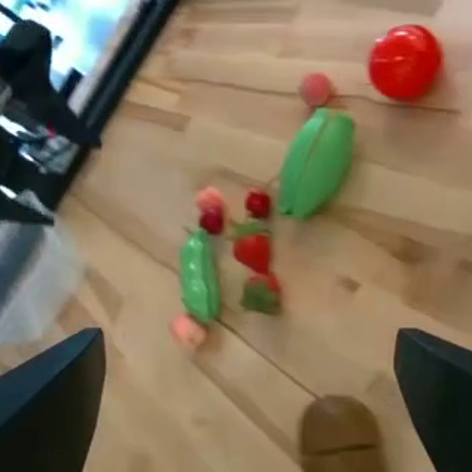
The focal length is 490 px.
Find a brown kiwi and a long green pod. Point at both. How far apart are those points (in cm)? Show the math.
Brown kiwi: at (337, 423), depth ≈ 28.0 cm
Long green pod: at (198, 265), depth ≈ 43.8 cm
Offset across the image ≈ 12.6 cm
Depth offset = 43.8 - 28.0 = 15.8 cm
Straight-line distance = √(offset across the image² + depth offset²) = √(12.6² + 15.8²) = 20.2 cm
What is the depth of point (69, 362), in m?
0.084
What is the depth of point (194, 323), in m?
0.428
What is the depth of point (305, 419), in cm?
29.2
